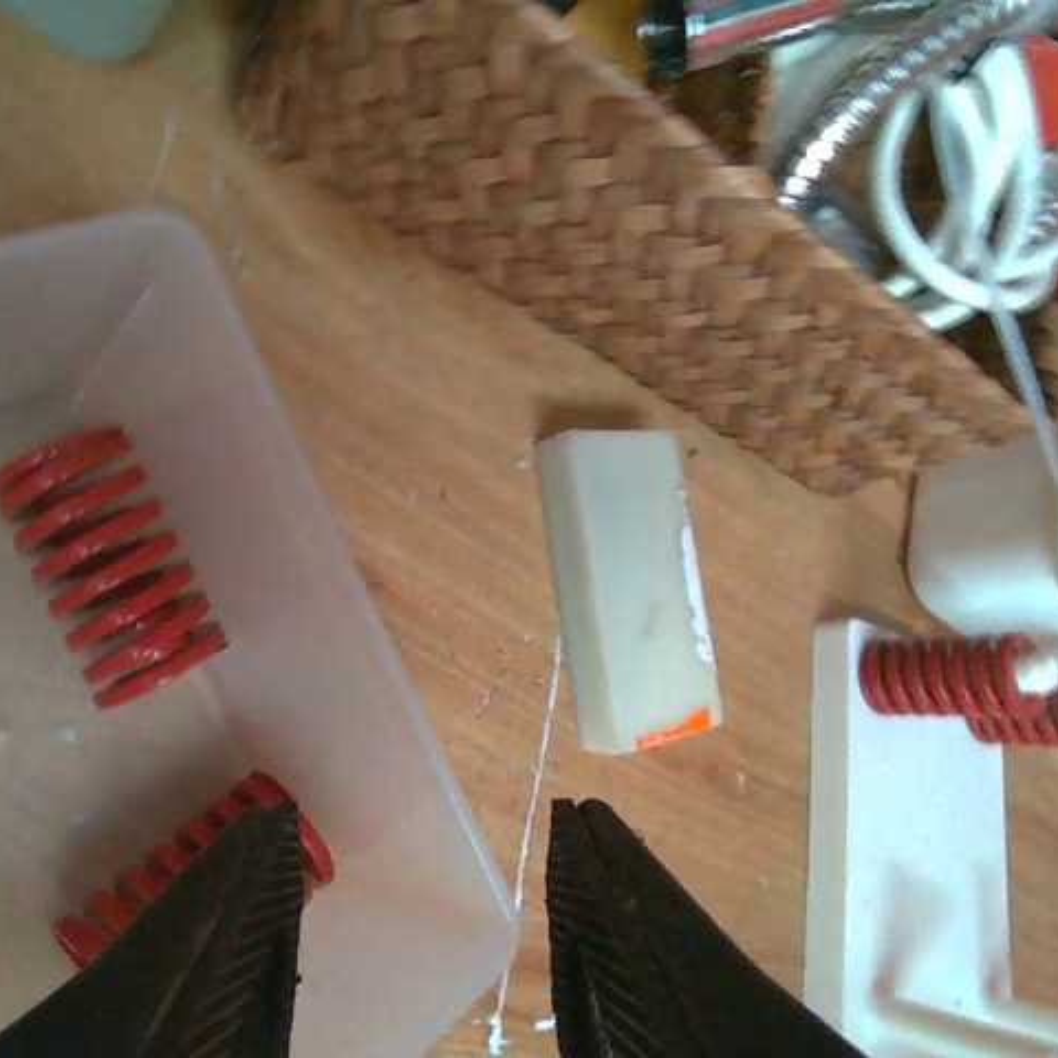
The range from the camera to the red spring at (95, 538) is 16.4 centimeters.
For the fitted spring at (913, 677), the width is 2.7 centimeters.
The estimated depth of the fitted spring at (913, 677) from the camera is 30.9 centimeters.
